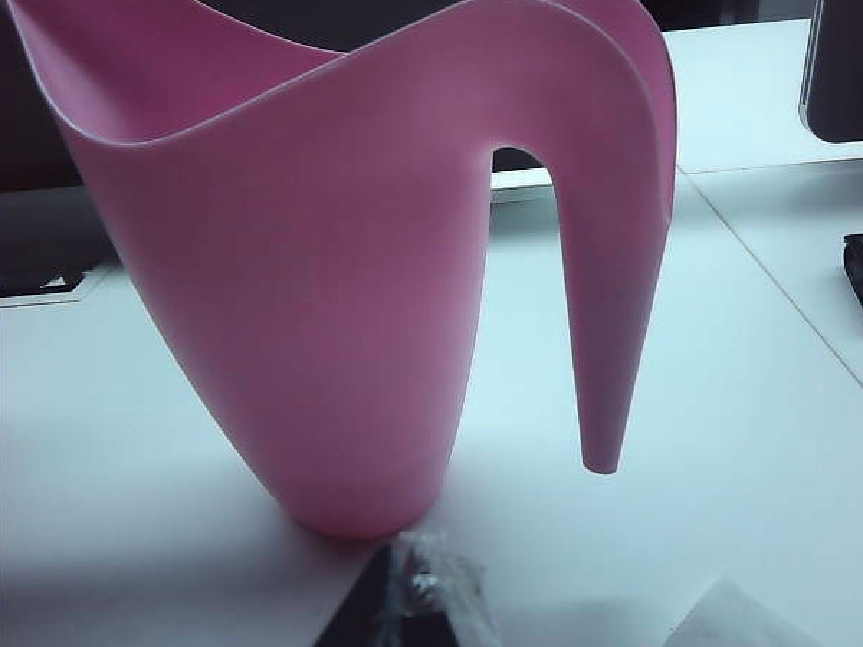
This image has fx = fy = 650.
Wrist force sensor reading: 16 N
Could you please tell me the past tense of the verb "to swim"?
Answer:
It is "swam".
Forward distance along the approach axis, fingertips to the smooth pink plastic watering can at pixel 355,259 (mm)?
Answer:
approximately 102 mm
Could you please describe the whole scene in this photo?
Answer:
A pink pitcher-like container with a curved, downward-pointing handle stands on a pale tabletop. Dark objects are partly visible in the background and at the right edge. At the bottom, there is a blurry dark shape with something clear and shiny on it, and a pale, pointed piece of something lies nearby.
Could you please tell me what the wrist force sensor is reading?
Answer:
The wrist force sensor is reading 16 N.
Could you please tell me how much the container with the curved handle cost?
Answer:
Sorry, the photo can't show that.
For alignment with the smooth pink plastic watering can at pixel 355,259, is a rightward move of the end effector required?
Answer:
no
